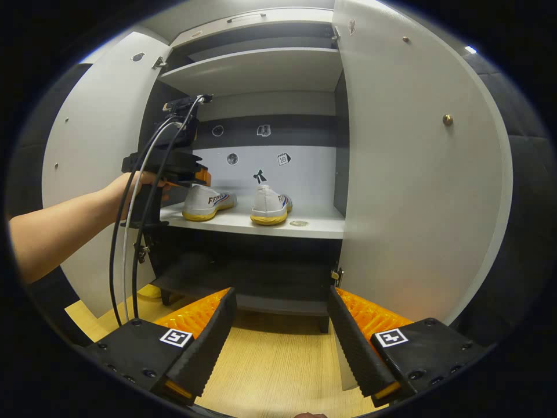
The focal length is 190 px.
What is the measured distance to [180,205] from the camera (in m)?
0.50

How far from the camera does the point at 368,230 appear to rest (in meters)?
0.20

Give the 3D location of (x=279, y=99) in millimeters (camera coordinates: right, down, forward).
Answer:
(0, -407, 512)

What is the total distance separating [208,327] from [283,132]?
573 mm

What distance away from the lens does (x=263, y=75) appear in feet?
1.32

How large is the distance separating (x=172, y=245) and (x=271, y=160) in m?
0.42

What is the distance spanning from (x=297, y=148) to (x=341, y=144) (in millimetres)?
146

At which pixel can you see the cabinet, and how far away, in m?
[259, 226], 0.325 m

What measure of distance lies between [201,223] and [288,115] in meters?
0.45

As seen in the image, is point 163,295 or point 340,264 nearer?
point 340,264

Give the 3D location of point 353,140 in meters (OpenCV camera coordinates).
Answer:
(0.116, -0.121, 0.255)

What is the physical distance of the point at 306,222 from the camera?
1.158 feet

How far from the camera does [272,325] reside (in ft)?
1.25

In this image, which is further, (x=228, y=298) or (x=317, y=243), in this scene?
(x=317, y=243)

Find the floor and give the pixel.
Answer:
(277,366)

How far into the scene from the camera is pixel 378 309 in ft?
0.31

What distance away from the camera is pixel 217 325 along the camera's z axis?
9.0 cm

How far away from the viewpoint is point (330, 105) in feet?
1.62

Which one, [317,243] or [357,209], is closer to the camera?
[357,209]
